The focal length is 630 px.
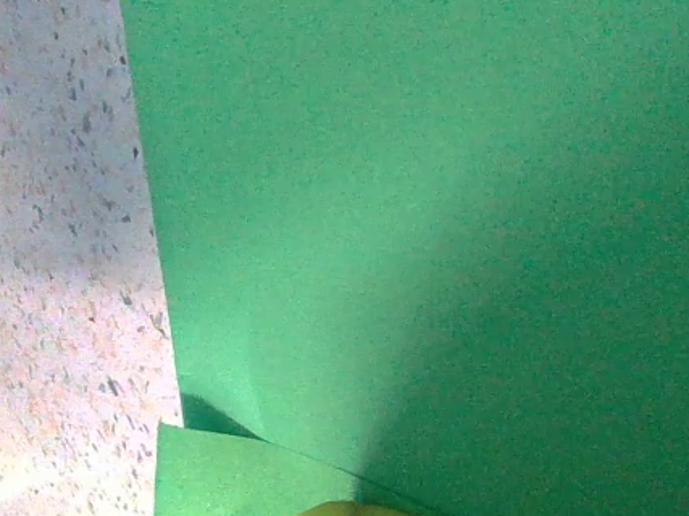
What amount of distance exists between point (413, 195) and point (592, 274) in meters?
0.022

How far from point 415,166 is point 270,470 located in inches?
2.26

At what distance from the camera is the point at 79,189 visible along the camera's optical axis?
134mm

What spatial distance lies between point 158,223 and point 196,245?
0.038ft

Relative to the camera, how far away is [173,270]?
0.114m

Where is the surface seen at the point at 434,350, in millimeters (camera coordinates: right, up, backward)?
(11, -11, -75)

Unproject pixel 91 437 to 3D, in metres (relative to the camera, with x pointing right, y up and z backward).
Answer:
(-0.065, -0.046, -0.161)

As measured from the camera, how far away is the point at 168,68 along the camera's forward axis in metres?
0.102

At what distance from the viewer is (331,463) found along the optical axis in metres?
0.092

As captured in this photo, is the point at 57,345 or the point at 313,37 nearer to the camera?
the point at 313,37

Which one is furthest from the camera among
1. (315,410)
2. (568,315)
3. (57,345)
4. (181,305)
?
(57,345)

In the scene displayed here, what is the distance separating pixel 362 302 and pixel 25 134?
10.7 centimetres

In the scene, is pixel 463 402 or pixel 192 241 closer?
pixel 463 402

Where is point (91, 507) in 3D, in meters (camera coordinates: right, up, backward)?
(-0.071, -0.069, -0.172)

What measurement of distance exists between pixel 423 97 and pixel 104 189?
80 mm

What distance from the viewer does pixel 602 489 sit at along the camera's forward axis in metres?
0.063

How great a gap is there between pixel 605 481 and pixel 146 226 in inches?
3.49

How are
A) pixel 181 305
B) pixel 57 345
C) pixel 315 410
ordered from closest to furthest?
pixel 315 410
pixel 181 305
pixel 57 345

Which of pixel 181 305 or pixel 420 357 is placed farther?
pixel 181 305

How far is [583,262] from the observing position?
0.060 meters

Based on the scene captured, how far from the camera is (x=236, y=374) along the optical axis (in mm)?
105

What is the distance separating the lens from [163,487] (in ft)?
0.390

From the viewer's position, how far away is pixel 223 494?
109 millimetres
